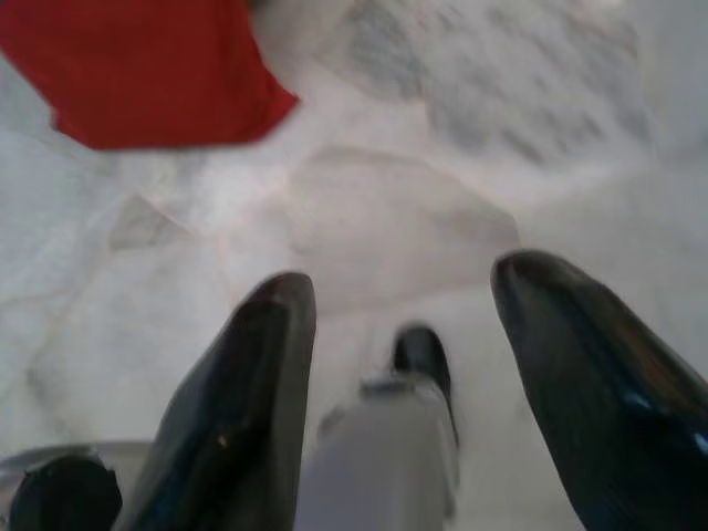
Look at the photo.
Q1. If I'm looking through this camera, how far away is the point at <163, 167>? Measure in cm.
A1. 72.0

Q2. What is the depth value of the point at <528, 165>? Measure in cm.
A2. 65.8

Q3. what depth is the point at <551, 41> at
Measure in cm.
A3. 67.1

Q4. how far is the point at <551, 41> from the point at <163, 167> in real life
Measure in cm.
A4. 63.6

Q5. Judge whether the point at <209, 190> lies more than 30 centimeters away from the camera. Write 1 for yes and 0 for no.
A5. 1

